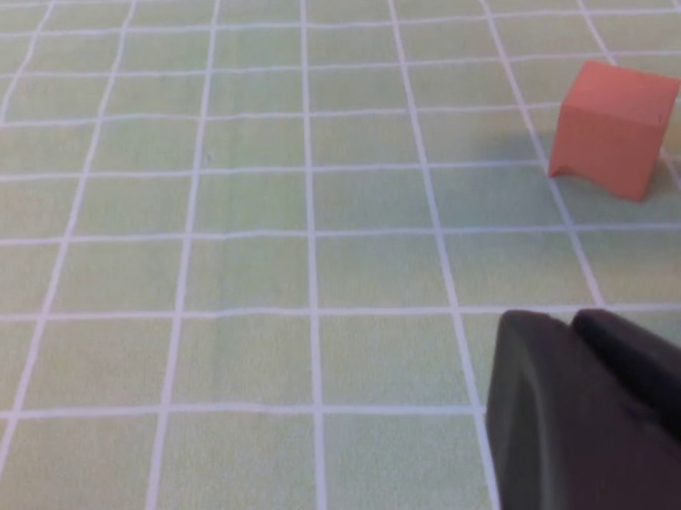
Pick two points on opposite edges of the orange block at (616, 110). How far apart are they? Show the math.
Actual size ≈ 4.7 cm
Endpoints: (594, 182), (629, 69)
Size in the image = √((629 - 594)² + (182 - 69)²) = 118 px
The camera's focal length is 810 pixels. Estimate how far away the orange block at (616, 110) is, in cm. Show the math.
Distance = focal length · actual size / size in the image = 810 · 4.7 / 118 = 32.3 cm
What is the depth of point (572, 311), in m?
0.28
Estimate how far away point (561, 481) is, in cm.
6.6
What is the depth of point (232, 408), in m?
0.27
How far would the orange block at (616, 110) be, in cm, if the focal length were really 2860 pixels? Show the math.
Distance = focal length · actual size / size in the image = 2860 · 4.7 / 118 = 113.9 cm
